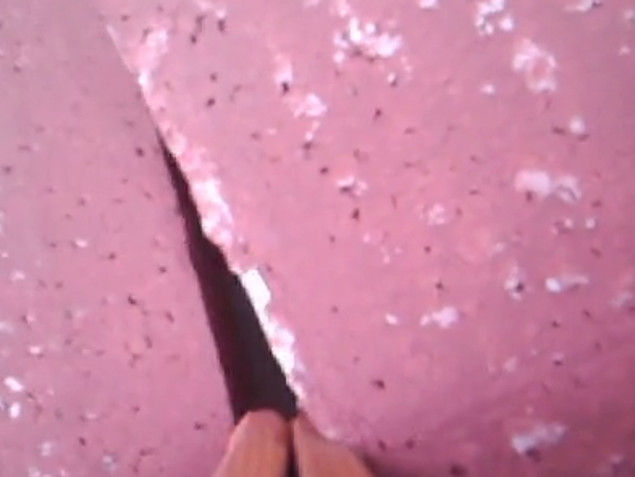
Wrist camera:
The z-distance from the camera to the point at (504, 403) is 10.2 cm.
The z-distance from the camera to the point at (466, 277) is 10.3 cm.
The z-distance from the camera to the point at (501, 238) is 10.3 cm.
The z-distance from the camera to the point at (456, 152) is 10.4 cm.
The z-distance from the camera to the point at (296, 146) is 10.7 cm.
